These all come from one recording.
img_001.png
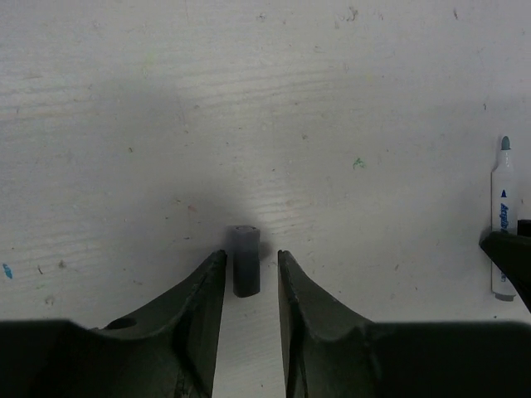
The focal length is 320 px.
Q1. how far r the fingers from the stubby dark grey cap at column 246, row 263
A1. 5 mm.

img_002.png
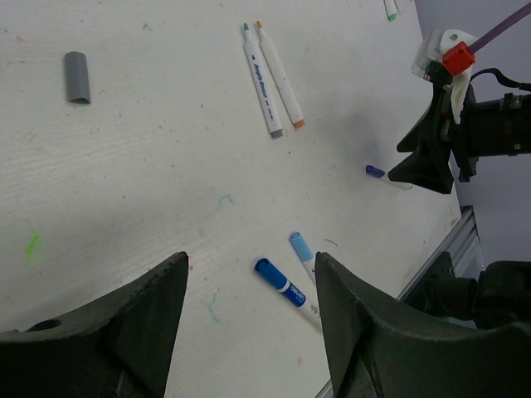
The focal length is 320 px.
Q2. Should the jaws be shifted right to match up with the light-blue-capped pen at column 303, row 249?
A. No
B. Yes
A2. B

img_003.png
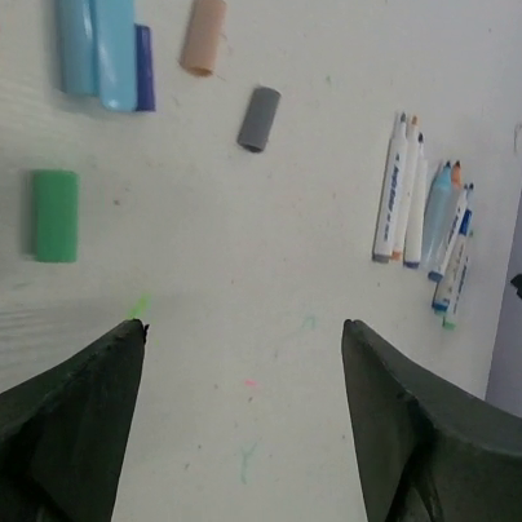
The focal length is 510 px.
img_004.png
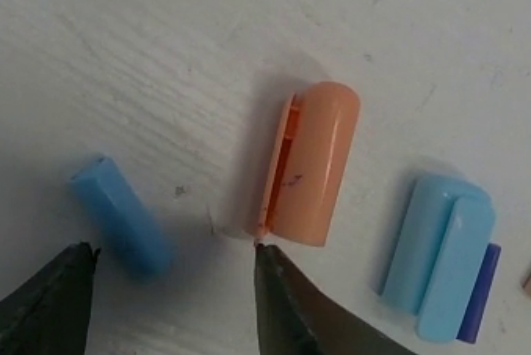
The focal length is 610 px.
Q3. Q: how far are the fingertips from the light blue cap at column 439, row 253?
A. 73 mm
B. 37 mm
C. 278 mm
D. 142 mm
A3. A

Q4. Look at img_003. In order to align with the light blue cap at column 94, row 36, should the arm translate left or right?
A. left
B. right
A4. A

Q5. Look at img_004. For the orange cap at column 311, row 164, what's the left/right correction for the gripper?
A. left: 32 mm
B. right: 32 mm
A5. B

